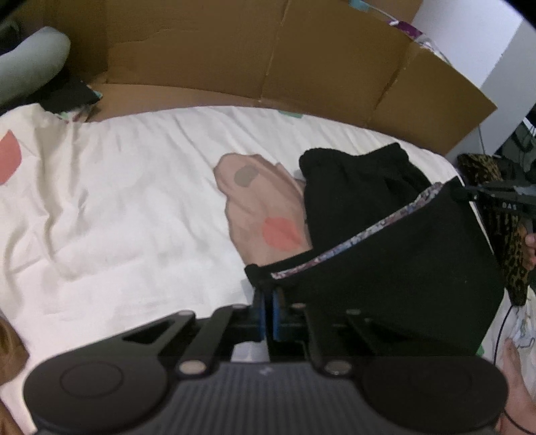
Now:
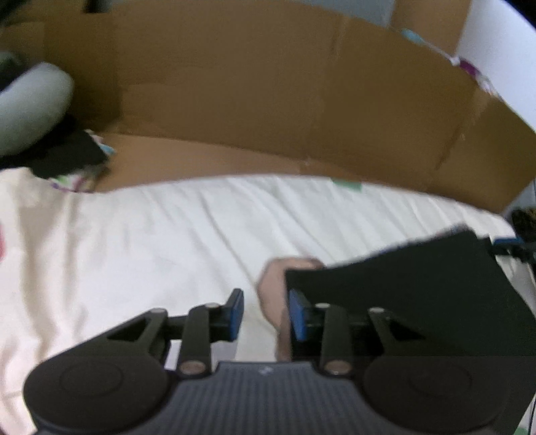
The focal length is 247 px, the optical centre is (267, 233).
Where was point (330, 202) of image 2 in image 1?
[273, 123]
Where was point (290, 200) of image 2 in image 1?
[242, 120]
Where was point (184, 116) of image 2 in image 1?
[160, 67]
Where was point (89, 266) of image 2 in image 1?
[90, 165]
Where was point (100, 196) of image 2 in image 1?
[95, 123]
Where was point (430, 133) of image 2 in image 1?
[368, 79]
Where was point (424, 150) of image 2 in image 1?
[363, 92]
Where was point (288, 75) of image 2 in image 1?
[247, 32]
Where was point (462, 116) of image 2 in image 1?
[397, 65]
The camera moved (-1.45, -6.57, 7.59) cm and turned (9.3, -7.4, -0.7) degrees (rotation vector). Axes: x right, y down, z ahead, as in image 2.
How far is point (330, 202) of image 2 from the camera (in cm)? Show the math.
Same point in image 1: (273, 123)
Lens distortion: too large to triangulate
Depth ≈ 25.4 cm
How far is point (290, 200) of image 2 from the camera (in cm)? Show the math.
Same point in image 1: (242, 120)
Lens distortion: too large to triangulate
Depth ≈ 24.4 cm
